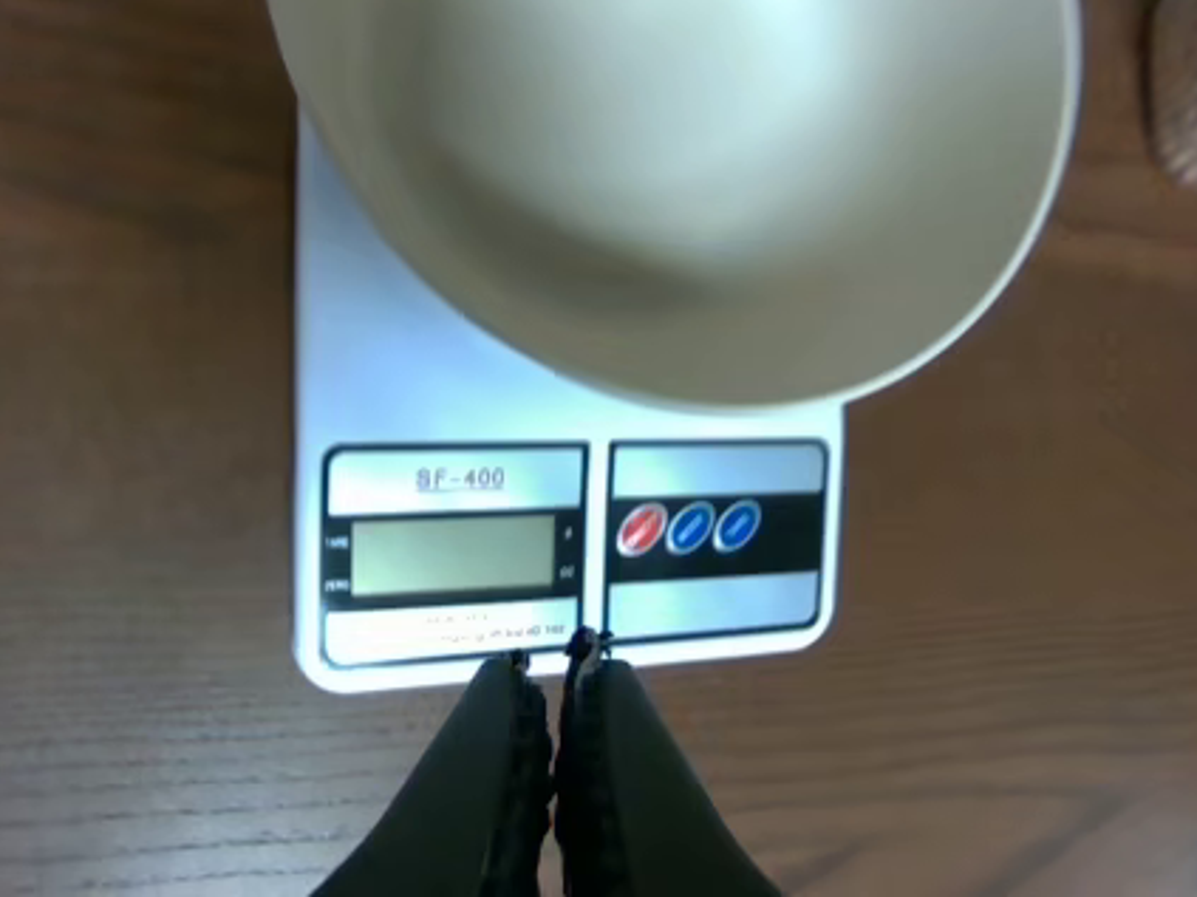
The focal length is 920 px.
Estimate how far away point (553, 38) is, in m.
0.23
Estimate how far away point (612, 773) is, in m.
0.07
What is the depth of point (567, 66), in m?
0.23
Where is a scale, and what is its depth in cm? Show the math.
Pixel: (527, 505)
Endpoints: (299, 408), (842, 413)
Span in pixels = √((842 - 299)² + (413 - 408)²) = 543 px
True span ≈ 15.1 cm
Distance from the camera = focal length · true span / span in pixels = 920 · 15.1 / 543 = 25.6 cm
